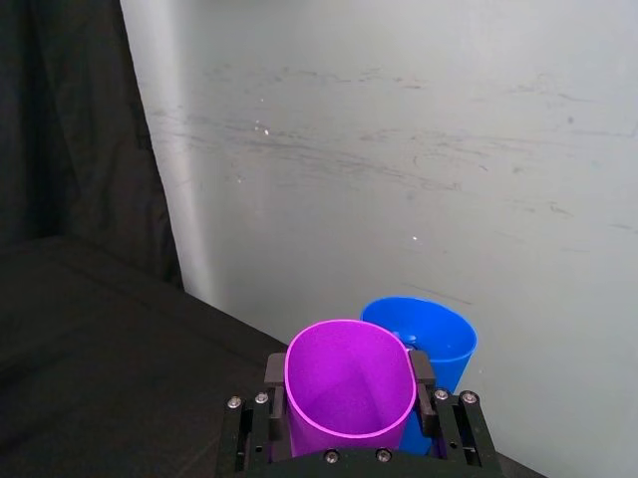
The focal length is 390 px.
Q1. How much deeper does pixel column 264, row 301 sit in the image than the purple cup at column 349, row 382? Tell me briefly.
A1. About 30.4 inches.

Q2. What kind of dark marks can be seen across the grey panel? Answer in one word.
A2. Scuffs

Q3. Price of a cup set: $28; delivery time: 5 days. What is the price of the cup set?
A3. 28 dollars

Q4. Pixel column 497, row 118 vs pixel column 296, row 257, which is nearer the lens? Answer in a sentence.
A4. Pixel column 497, row 118 is the nearer one.

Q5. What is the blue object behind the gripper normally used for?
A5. It is normally used for holding drinks.

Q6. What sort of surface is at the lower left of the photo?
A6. A black, cloth-like surface

